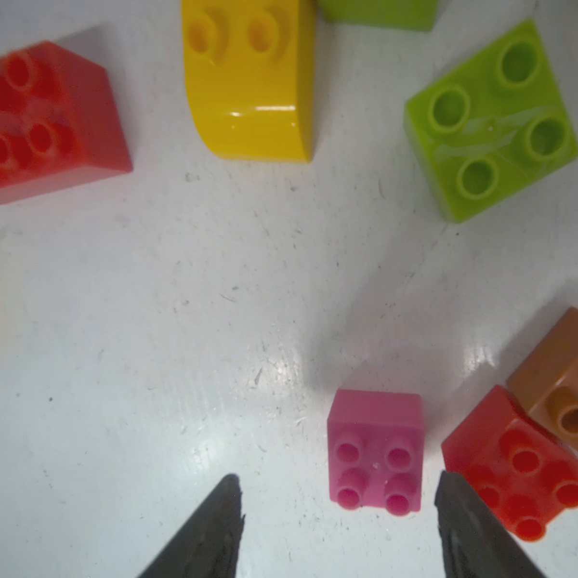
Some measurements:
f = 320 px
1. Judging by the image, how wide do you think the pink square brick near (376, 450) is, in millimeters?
30 mm.
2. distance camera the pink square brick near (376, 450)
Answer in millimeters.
104 mm.
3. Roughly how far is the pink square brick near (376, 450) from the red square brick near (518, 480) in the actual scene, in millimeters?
43 mm.
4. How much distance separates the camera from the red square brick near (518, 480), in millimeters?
100 mm.
